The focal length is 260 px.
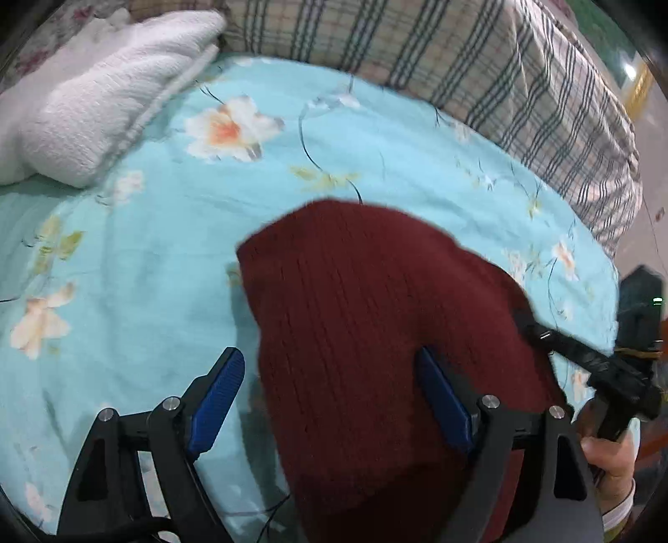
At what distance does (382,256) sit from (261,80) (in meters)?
0.295

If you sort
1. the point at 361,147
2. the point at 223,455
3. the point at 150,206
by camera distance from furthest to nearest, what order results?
the point at 361,147 → the point at 150,206 → the point at 223,455

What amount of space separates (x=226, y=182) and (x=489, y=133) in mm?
425

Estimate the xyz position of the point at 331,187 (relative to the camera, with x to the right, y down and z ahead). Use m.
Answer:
(0.002, -0.083, 0.215)

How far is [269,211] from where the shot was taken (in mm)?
182

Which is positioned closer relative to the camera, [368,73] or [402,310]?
[402,310]

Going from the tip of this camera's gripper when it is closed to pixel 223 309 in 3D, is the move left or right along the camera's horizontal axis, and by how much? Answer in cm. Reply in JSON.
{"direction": "left", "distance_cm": 5.9}

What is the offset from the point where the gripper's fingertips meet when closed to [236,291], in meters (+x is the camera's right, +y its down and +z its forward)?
(-0.054, -0.030, 0.014)

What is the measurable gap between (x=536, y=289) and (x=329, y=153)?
1.093 feet

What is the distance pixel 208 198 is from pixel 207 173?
0.030m

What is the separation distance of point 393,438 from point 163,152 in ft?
0.848

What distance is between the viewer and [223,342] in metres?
0.128

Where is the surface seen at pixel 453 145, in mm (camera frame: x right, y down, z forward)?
(185, -206, 315)

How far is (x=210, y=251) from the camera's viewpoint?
0.150 meters

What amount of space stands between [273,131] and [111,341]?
22.8 centimetres

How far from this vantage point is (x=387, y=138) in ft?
0.896

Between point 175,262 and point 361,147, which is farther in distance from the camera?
point 361,147

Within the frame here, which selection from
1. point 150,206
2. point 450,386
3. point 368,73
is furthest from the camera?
point 368,73

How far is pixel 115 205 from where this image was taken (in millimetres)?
133

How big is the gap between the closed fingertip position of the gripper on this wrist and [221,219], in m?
0.113

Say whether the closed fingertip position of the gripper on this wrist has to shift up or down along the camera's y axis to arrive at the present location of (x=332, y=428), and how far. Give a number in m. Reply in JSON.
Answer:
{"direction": "down", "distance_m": 0.019}

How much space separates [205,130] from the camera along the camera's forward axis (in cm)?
20.0

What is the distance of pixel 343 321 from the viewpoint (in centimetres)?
10.1

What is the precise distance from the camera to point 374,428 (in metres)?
0.084

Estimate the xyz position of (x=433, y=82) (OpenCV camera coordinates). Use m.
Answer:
(0.158, -0.302, 0.278)

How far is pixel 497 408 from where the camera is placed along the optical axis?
0.208 ft

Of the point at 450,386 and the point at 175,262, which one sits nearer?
the point at 450,386
